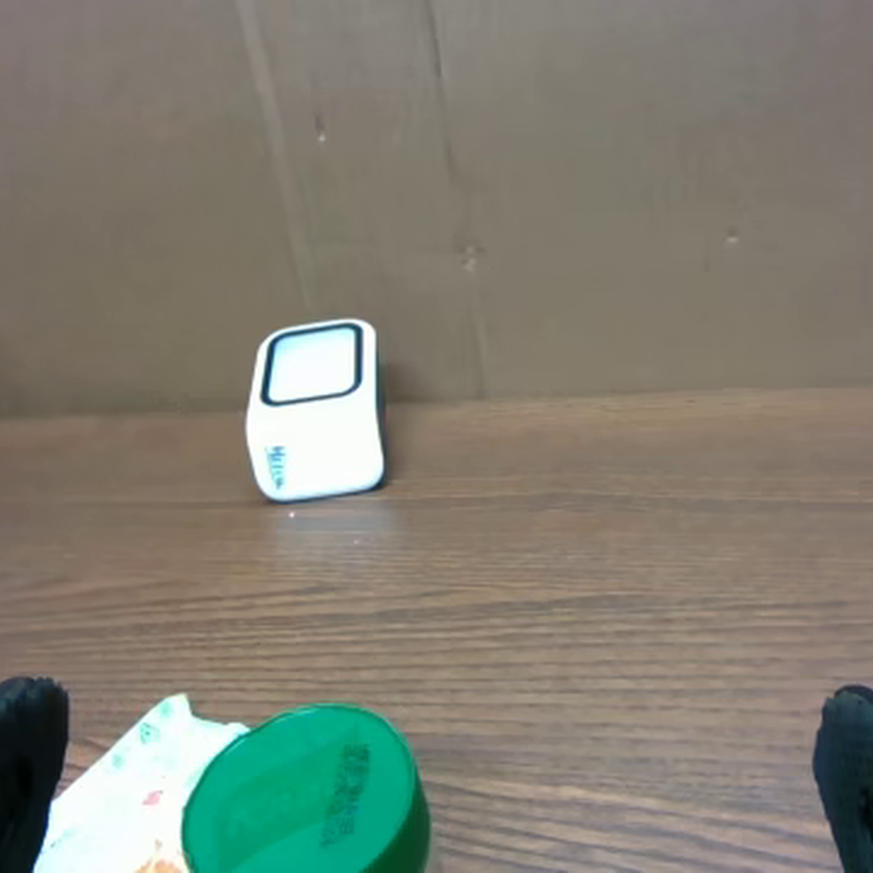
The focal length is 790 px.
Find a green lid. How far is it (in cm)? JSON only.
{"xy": [309, 796], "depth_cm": 21.4}
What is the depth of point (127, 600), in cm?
46.7
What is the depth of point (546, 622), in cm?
39.0
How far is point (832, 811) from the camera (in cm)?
9.2
